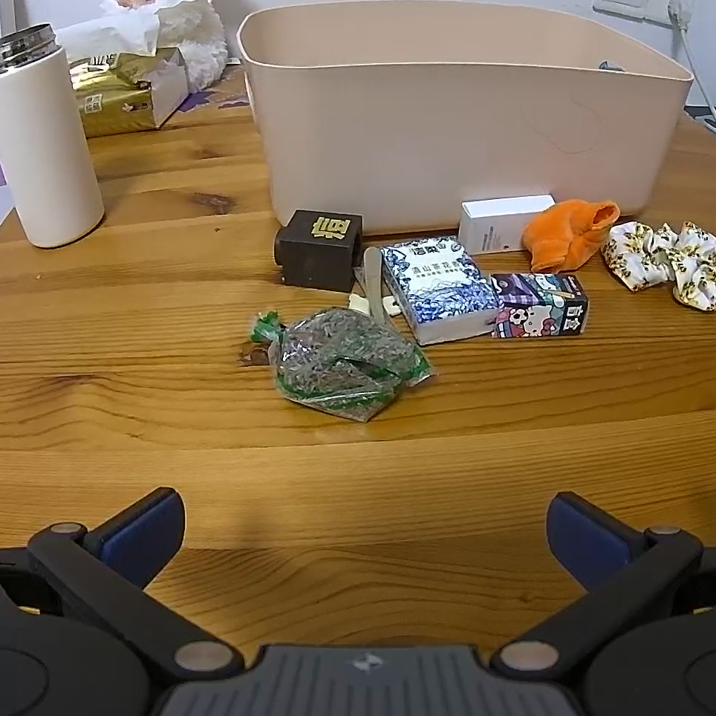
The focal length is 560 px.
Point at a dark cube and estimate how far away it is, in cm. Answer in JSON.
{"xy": [319, 249], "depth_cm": 28.0}
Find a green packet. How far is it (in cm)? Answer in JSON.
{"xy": [341, 365], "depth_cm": 22.5}
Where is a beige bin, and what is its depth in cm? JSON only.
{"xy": [463, 116], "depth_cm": 26.3}
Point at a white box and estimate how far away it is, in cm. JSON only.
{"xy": [504, 221], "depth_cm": 30.4}
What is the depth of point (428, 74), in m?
0.242
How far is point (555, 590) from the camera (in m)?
0.183
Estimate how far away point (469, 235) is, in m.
0.310
